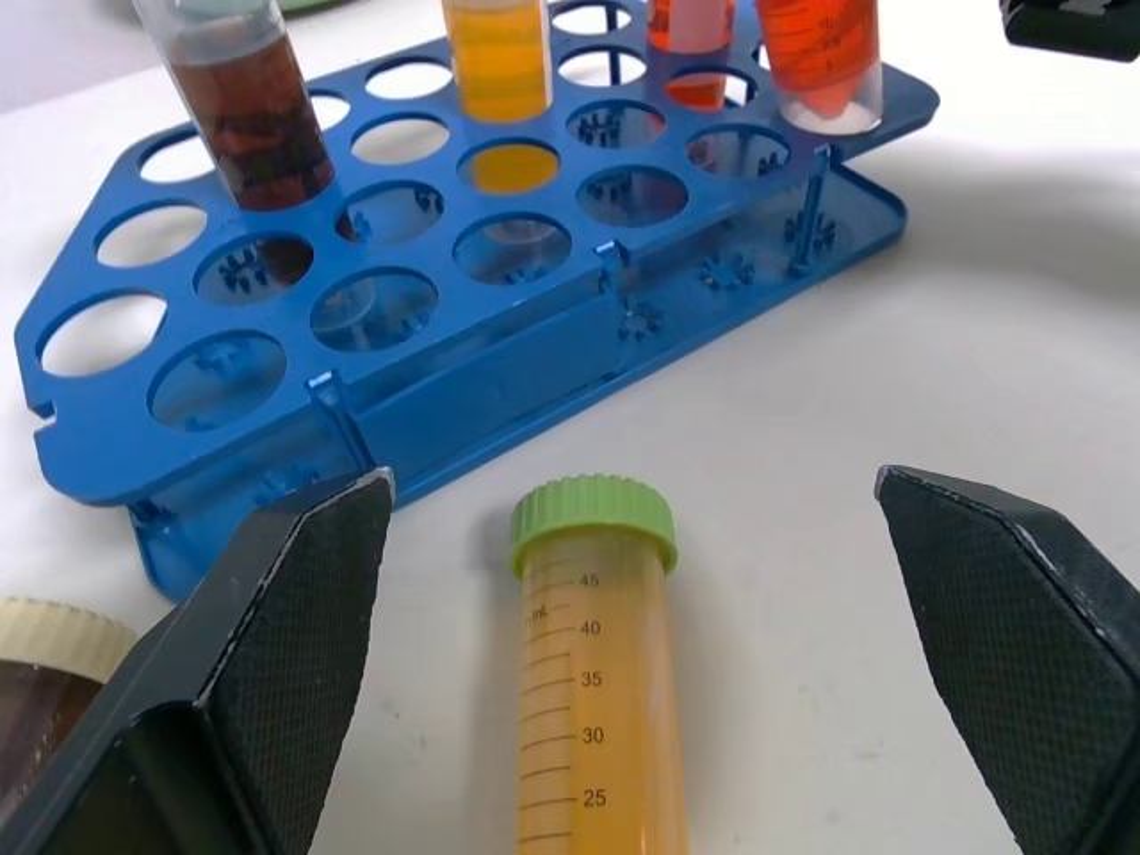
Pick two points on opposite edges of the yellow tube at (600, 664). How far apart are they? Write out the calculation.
Physical span: about 2.7 cm
Endpoints: (520, 666), (671, 664)
Span in pixels = sqrt((671 - 520)^2 + (666 - 664)^2) = 151 px
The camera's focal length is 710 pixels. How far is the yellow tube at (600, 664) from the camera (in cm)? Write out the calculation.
Depth = focal length * physical span / span in pixels = 710 * 2.7 / 151 = 12.7 cm
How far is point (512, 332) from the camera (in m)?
0.164
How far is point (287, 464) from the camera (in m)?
0.182
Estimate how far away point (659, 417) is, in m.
0.190
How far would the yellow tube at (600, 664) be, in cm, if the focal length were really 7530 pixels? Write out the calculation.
Depth = focal length * physical span / span in pixels = 7530 * 2.7 / 151 = 134.6 cm
